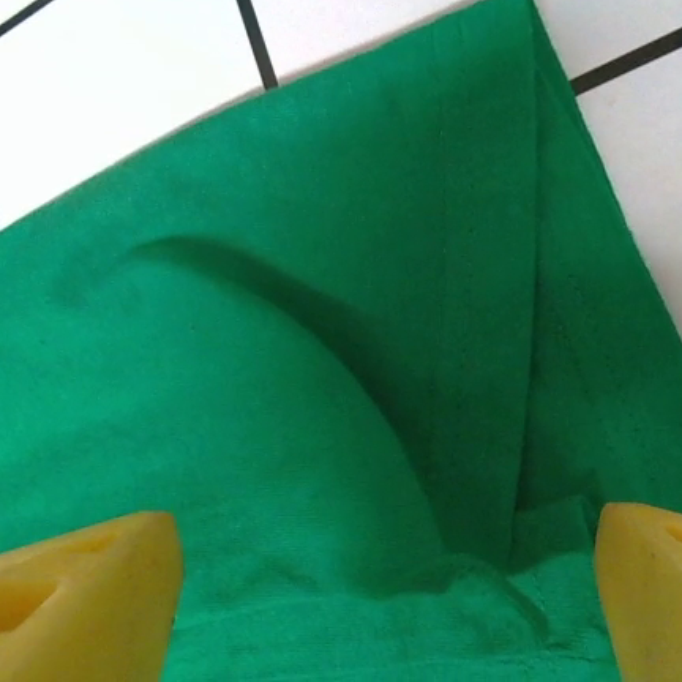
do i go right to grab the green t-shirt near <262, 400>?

No.

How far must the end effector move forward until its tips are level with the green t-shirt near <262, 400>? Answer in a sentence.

Along where the gripper points, the separation between its tips and the green t-shirt near <262, 400> is 5.2 cm.

